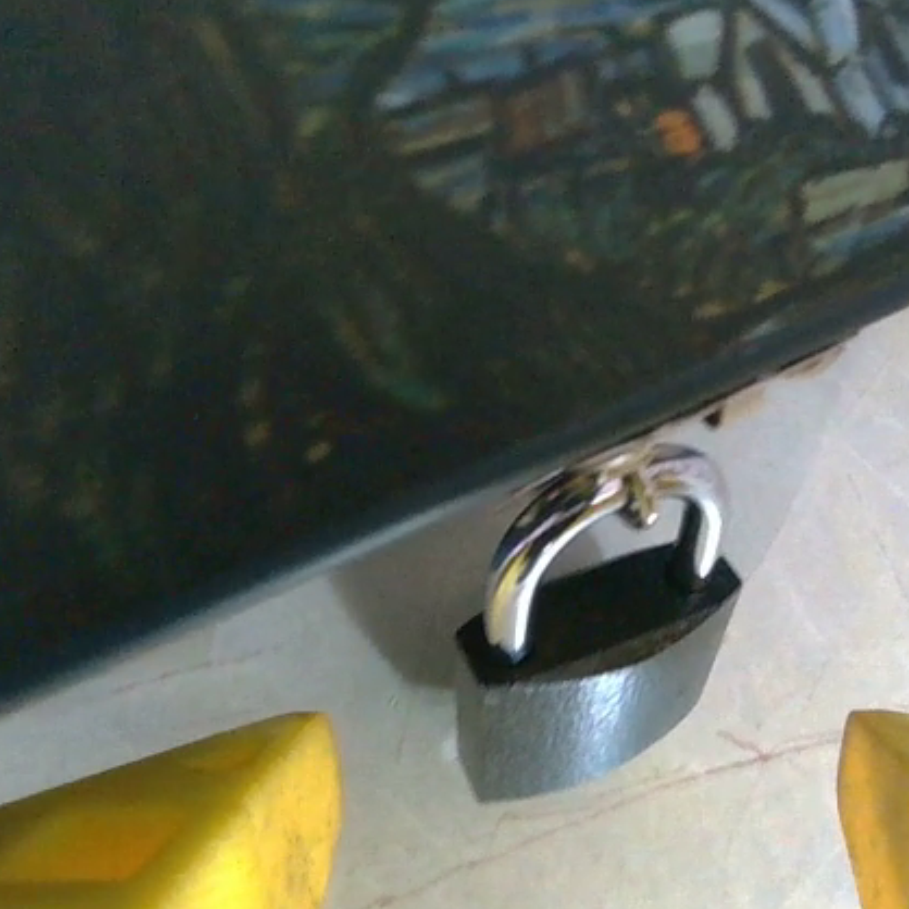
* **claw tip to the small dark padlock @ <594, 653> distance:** 0.014 meters
